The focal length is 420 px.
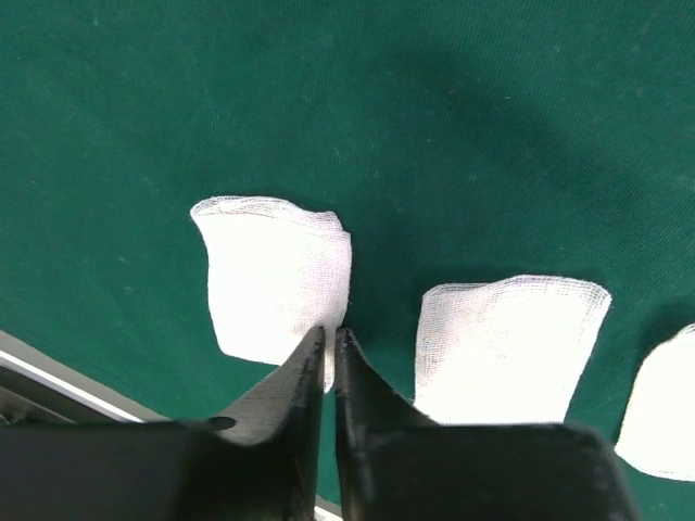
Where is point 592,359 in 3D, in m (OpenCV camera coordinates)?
(0.072, 0.029, 0.127)

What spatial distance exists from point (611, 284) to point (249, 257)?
0.104 meters

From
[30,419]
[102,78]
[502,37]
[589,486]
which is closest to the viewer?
[589,486]

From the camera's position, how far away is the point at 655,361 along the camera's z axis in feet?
0.385

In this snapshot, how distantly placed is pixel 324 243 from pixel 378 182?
0.085 feet

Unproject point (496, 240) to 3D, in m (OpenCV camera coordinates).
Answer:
(0.038, -0.006, 0.112)

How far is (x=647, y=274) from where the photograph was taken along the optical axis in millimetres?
108

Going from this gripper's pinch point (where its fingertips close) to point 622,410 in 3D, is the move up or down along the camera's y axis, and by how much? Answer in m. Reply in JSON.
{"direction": "down", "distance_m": 0.023}

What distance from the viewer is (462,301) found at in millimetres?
123

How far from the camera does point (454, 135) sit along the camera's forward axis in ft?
0.326

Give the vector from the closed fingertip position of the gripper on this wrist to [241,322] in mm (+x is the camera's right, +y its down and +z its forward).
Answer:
(-32, -3, 3)

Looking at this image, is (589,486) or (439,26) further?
(439,26)

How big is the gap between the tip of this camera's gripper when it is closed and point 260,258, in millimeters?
37

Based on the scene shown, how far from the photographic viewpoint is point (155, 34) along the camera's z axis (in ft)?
0.331

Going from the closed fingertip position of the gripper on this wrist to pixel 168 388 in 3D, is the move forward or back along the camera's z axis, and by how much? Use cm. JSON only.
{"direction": "forward", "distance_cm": 3.8}

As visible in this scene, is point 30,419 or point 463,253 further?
point 30,419

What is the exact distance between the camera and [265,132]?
4.30 inches

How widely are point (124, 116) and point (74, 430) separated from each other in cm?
10.6

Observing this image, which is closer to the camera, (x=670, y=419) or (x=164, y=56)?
(x=164, y=56)

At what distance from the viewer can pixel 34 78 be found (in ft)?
0.376

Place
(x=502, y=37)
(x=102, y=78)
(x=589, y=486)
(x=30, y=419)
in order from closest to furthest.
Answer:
(x=589, y=486), (x=502, y=37), (x=102, y=78), (x=30, y=419)

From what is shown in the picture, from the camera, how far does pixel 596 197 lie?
0.329ft

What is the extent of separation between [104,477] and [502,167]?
9.7 cm

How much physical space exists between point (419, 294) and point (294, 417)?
0.063 meters

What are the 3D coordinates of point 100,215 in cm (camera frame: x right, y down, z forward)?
(-8.3, -1.6, 13.7)

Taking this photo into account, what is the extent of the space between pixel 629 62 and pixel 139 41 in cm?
11.0

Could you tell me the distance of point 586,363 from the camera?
5.05 inches
